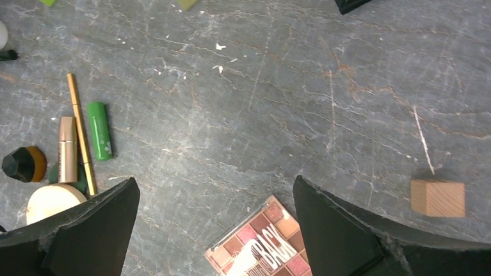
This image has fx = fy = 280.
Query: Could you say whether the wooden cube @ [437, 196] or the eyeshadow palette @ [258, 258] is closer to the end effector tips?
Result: The eyeshadow palette sits closer.
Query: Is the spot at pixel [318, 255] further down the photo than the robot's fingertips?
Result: Yes.
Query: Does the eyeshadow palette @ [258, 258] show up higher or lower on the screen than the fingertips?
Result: In the image, the eyeshadow palette @ [258, 258] appears lower than the fingertips.
